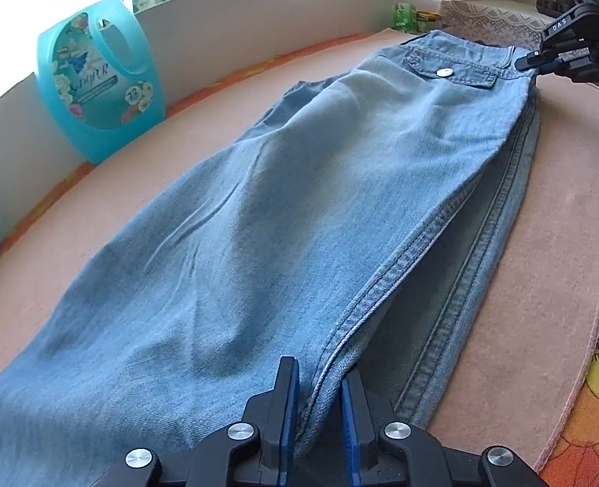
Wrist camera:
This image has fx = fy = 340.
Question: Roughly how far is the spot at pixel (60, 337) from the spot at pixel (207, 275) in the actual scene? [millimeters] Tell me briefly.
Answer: Looks like 119 mm.

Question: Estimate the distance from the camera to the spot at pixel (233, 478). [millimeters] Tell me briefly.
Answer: Depth: 59 mm.

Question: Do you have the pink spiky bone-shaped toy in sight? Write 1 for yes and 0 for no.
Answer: 0

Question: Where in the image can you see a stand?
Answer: I can't tell, because I don't see any stand.

